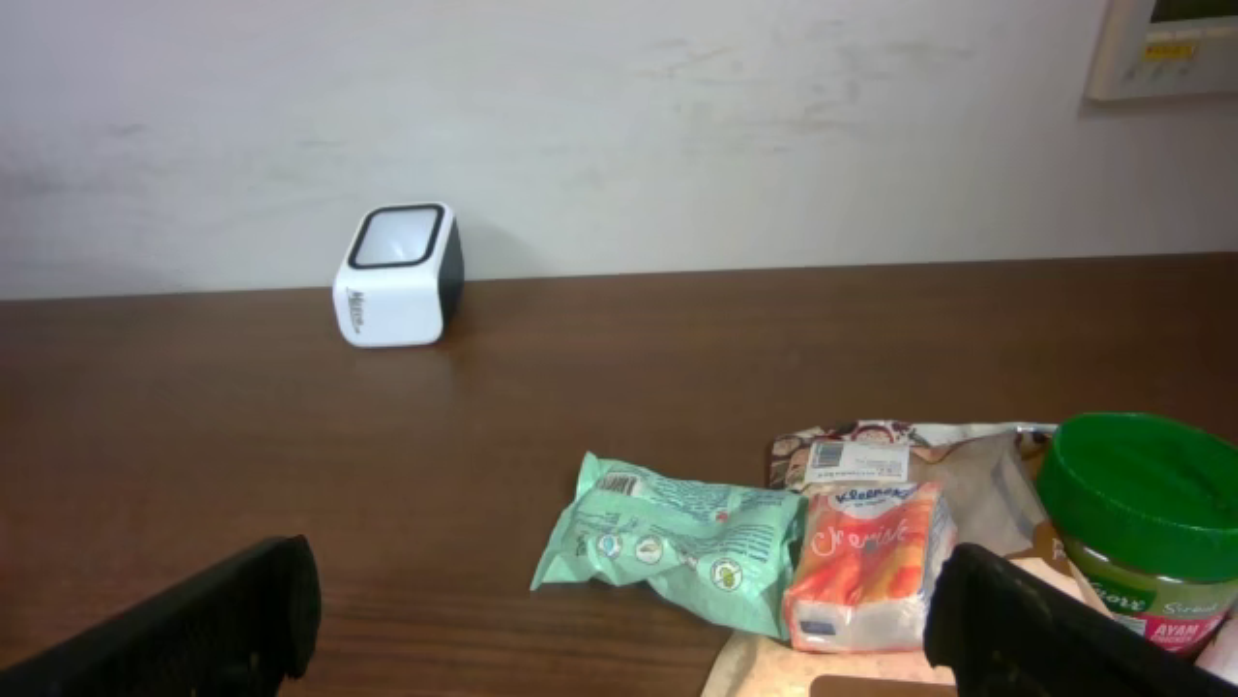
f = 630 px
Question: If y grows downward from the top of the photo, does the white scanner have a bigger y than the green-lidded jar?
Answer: No.

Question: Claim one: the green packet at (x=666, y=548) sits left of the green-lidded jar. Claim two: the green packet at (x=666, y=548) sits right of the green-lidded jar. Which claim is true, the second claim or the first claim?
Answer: The first claim.

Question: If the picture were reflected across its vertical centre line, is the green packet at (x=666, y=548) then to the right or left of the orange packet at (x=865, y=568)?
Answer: Right.

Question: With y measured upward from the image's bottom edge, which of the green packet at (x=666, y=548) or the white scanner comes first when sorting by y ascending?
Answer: The green packet.

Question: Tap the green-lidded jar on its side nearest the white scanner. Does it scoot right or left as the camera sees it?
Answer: Right.

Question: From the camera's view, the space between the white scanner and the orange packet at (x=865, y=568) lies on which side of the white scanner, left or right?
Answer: Right.

